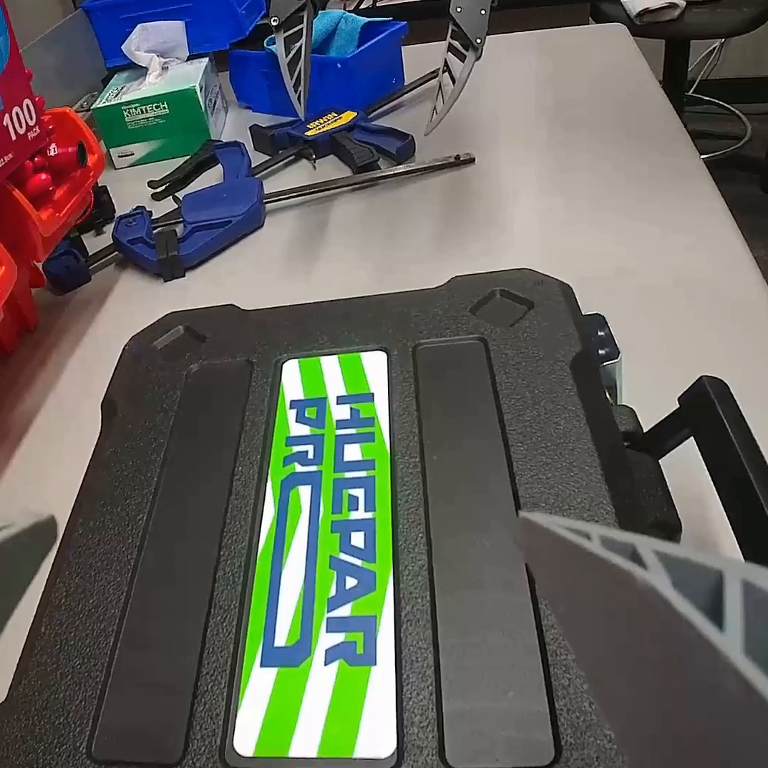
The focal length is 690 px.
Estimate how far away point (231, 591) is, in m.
0.213
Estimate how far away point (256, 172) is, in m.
0.665
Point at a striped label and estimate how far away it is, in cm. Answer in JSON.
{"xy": [318, 667], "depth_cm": 18.8}
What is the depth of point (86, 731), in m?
0.186
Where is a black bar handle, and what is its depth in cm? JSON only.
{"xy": [706, 415], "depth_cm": 24.8}
